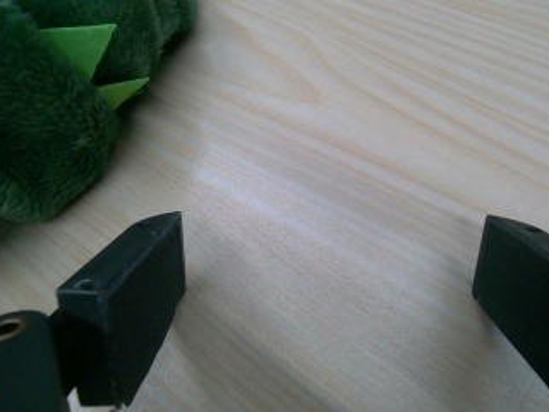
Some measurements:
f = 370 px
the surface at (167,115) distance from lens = 13.5 centimetres.
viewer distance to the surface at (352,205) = 11.5 centimetres.
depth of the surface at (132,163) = 12.6 centimetres.
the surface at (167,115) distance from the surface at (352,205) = 7.3 centimetres.
